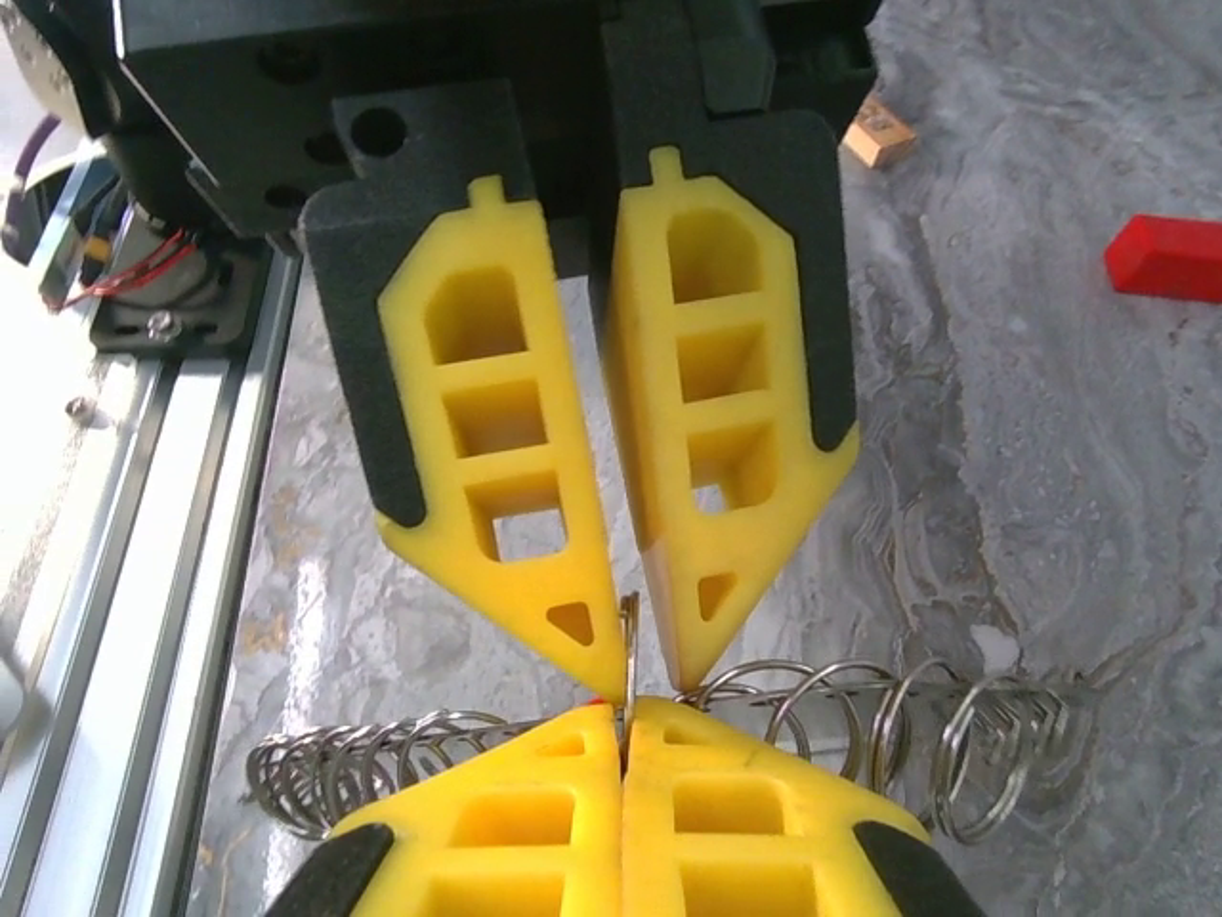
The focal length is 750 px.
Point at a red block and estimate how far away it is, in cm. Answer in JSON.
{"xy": [1159, 256], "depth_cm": 37.4}
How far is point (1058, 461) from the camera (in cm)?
33.9
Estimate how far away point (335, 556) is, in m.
0.296
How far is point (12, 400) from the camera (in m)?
0.326
